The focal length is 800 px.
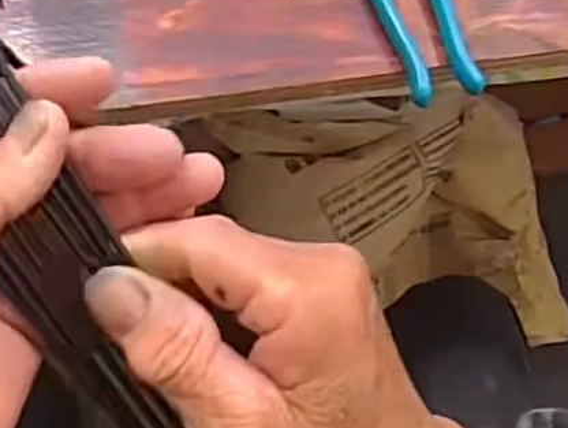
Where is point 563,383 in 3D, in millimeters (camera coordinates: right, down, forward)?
(398, 239, 1157)

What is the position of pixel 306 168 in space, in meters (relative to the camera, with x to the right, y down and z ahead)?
(0.026, -0.052, 0.899)

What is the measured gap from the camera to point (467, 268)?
41.18 inches

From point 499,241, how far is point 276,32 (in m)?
0.676

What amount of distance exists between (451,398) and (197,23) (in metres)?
0.339

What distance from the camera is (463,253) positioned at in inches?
41.33

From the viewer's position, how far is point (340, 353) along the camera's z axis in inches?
8.65

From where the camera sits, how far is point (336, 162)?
2.960 feet

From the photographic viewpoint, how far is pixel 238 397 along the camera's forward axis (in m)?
0.223

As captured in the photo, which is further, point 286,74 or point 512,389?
point 512,389

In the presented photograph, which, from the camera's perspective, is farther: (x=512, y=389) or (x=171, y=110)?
(x=512, y=389)

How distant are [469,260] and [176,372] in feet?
2.835

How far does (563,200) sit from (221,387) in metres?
1.124

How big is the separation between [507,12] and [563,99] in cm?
85.9

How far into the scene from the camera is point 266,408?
0.727 feet

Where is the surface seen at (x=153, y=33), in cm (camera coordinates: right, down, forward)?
(-6.8, -9.4, 41.3)

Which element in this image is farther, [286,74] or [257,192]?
[257,192]

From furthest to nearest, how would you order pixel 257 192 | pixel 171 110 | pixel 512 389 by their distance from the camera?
pixel 257 192 > pixel 512 389 > pixel 171 110

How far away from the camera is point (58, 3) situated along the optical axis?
417mm

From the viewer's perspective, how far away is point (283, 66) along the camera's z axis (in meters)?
0.410

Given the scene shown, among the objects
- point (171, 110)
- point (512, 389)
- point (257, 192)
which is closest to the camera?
point (171, 110)

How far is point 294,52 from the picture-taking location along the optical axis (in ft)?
1.355

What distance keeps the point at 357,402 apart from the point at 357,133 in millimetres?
675
